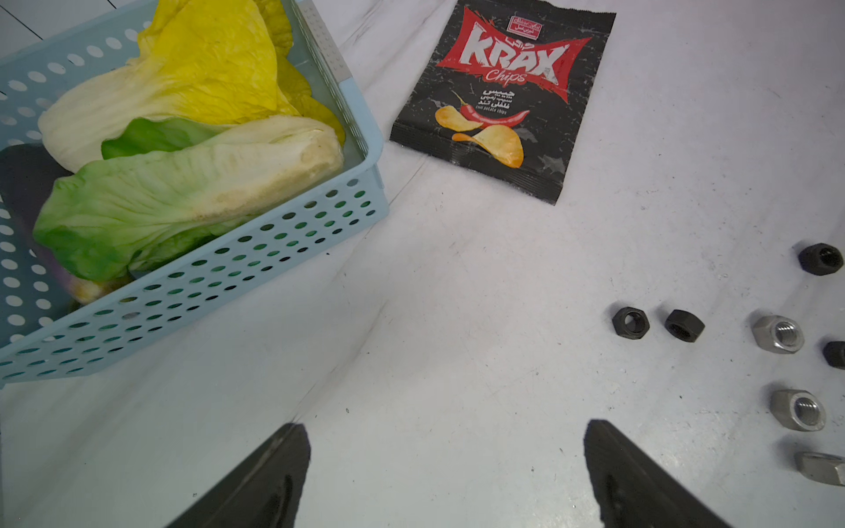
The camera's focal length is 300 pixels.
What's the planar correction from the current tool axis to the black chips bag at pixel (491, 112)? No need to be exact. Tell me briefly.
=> It's 52 mm to the right and 81 mm up.
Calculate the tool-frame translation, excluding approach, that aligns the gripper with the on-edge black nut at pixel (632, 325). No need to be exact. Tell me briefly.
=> It's 152 mm to the right and 54 mm down.
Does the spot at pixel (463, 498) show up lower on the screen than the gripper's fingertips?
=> Yes.
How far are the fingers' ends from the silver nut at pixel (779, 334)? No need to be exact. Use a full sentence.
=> The silver nut at pixel (779, 334) lies roughly 286 mm from the fingertips.
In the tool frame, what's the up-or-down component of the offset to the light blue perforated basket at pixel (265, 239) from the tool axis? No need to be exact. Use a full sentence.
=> In the eye-in-hand camera, the up/down gap between the gripper's aim and the light blue perforated basket is 13 mm up.
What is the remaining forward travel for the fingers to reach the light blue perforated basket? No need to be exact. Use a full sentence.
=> Along the gripper's pointing direction, the light blue perforated basket lies ahead of the fingertips by 120 mm.
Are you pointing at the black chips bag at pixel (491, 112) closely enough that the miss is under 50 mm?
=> no
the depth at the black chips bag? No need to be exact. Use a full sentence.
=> Looking through the camera, the black chips bag is about 265 mm away.
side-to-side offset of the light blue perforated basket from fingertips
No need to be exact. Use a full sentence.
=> I need to move sideways to line up with the light blue perforated basket, and the move is 111 mm to the left.
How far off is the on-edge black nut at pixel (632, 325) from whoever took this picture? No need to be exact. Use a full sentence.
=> The on-edge black nut at pixel (632, 325) appears at a camera distance of 227 mm.
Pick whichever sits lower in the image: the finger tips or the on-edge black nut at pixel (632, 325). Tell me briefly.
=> The finger tips are lower in the image.
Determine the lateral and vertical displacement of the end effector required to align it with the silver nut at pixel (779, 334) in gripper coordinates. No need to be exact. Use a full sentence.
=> It's 257 mm to the right and 55 mm down in the gripper's frame.
